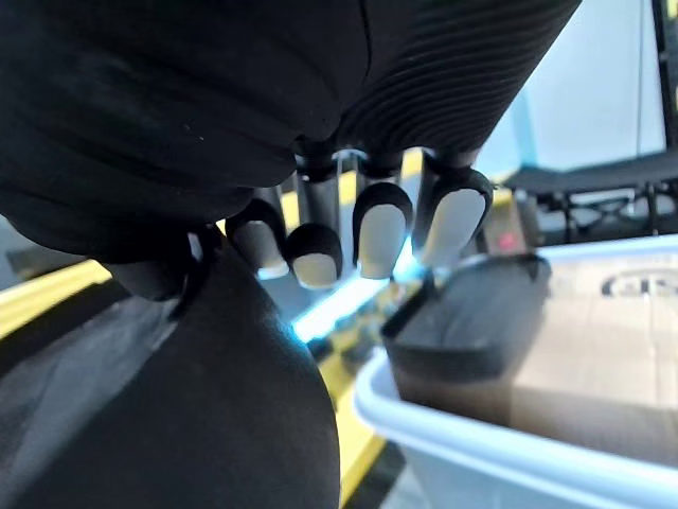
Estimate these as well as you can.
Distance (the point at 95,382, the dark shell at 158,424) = 2.0 cm.
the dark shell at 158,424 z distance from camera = 6.9 cm.
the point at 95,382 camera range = 7.4 cm.
